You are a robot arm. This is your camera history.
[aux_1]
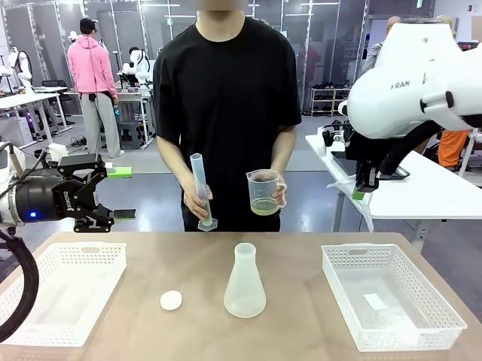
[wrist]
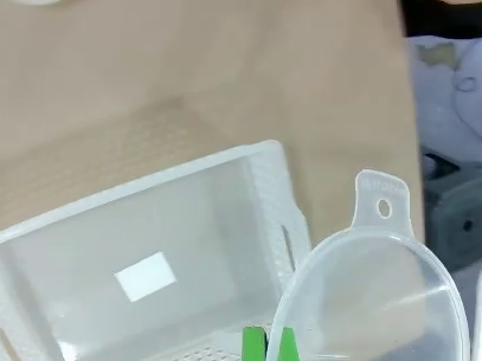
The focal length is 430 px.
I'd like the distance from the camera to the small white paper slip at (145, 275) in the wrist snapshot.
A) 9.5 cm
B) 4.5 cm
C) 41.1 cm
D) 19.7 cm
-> C)
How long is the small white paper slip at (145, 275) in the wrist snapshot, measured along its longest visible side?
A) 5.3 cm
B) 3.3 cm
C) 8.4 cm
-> A)
